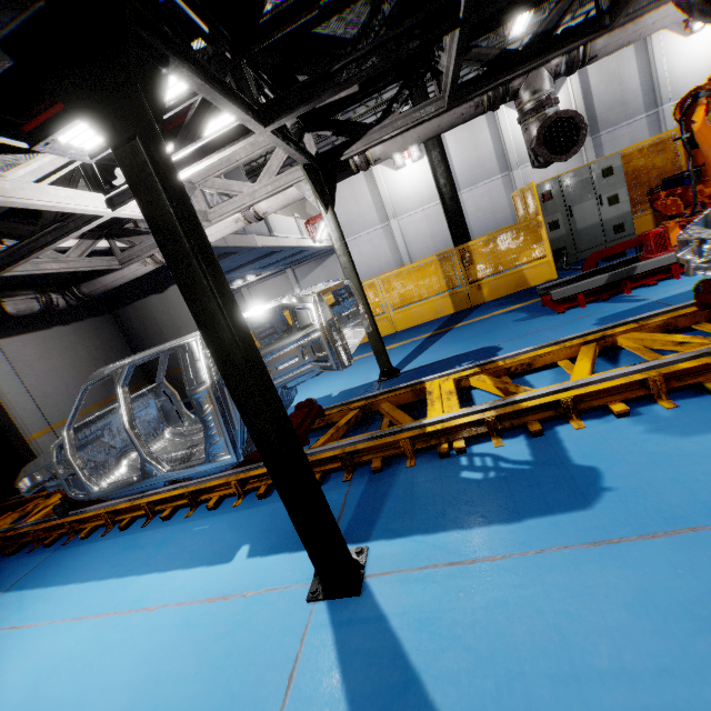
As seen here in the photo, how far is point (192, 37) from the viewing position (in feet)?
10.2

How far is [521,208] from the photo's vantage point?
9344 mm

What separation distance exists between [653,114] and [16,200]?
28595 millimetres

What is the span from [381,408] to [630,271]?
4.49m

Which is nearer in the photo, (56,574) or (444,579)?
(444,579)

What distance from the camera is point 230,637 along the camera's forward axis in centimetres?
225

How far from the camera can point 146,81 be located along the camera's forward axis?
6.60 ft

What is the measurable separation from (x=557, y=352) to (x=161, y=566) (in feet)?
15.0

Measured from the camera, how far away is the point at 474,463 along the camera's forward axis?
9.78 ft

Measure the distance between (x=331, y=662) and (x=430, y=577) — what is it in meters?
0.69

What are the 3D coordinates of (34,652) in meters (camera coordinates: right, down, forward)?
(-2.51, 2.33, 2.79)

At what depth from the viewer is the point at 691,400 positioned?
8.98 feet

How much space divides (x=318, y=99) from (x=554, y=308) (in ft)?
15.6

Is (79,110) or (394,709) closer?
(394,709)

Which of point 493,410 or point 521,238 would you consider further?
point 521,238

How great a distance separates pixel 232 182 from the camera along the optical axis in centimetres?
562

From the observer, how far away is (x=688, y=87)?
63.4ft

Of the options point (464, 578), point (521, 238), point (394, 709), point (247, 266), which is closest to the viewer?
point (394, 709)

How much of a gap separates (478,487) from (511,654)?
118cm

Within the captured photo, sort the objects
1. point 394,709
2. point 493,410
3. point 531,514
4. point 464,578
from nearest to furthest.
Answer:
point 394,709 → point 464,578 → point 531,514 → point 493,410

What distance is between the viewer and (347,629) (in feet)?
6.59

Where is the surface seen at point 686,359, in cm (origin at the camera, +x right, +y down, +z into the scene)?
(265, 3, 285)

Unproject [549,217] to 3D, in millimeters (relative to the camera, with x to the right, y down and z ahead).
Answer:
(5002, -3568, 9172)
